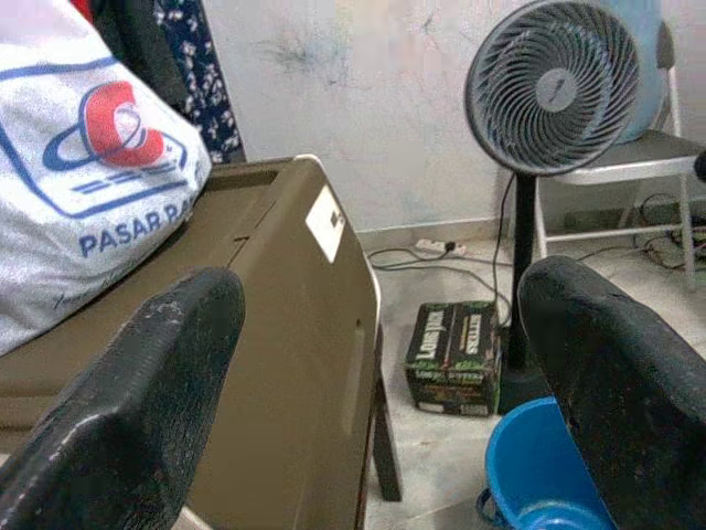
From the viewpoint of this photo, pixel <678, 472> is 57 mm away.
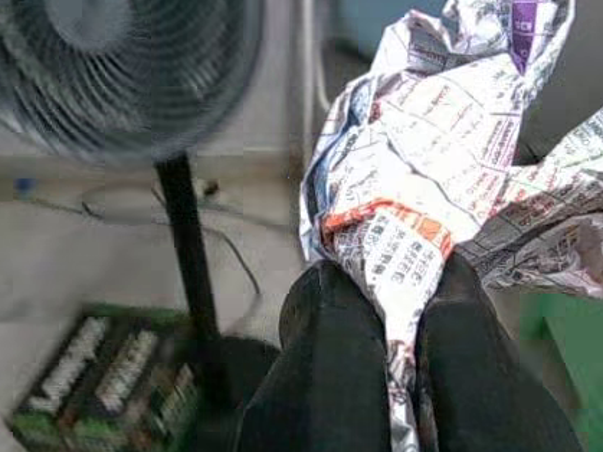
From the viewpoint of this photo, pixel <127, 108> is 494 mm away.
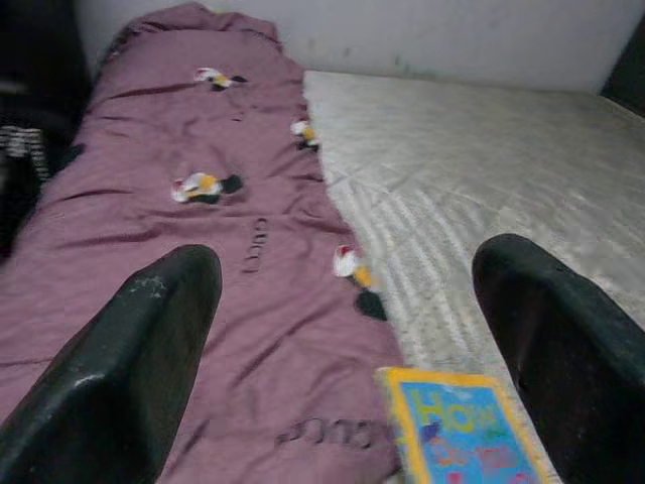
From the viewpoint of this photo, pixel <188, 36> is 1048 mm away.
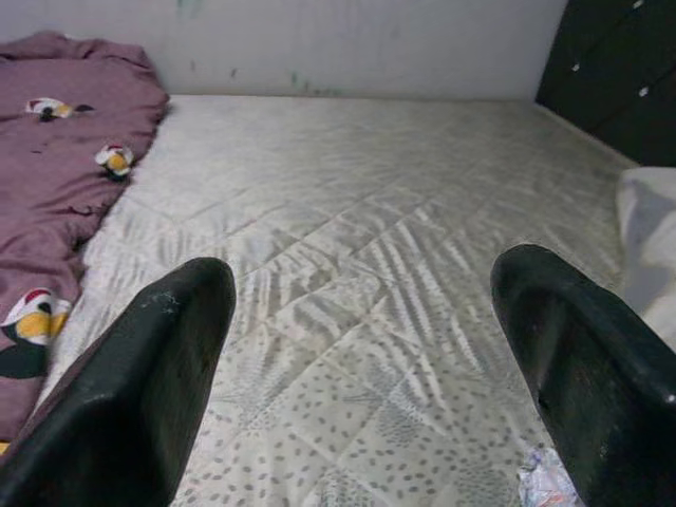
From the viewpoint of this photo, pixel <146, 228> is 723 mm away.
